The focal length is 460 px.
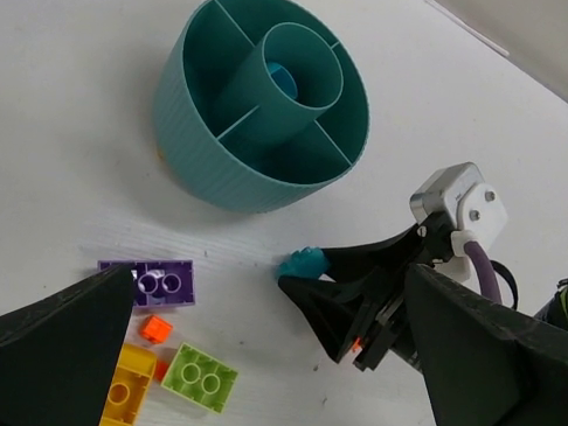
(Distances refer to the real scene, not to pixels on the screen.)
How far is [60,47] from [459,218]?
30.3cm

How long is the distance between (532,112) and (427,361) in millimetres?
680

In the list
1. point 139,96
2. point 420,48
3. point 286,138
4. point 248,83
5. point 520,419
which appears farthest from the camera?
point 420,48

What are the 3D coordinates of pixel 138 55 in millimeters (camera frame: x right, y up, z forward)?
(-117, 127, 370)

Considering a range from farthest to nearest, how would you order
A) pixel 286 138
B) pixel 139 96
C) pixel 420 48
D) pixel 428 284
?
pixel 420 48 > pixel 139 96 > pixel 286 138 > pixel 428 284

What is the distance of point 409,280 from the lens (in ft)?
0.480

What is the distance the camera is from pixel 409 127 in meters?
0.523

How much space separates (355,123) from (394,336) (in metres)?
0.165

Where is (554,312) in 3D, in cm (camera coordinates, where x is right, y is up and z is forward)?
(13.0, -4.8, 21.7)

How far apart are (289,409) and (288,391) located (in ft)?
0.043

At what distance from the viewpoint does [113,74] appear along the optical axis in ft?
1.162

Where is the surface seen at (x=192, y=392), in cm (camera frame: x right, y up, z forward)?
(-6.2, -12.1, 30.4)

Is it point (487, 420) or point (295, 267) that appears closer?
point (487, 420)

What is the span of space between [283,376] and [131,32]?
303mm

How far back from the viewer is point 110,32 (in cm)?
36.2

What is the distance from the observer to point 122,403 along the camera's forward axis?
274mm

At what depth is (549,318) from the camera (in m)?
0.216

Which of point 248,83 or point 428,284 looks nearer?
point 428,284

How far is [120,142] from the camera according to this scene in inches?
13.45

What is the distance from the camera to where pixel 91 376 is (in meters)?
0.118

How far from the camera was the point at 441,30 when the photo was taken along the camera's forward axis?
61.6 centimetres

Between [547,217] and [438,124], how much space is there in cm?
22.2

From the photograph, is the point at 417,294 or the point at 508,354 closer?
the point at 508,354
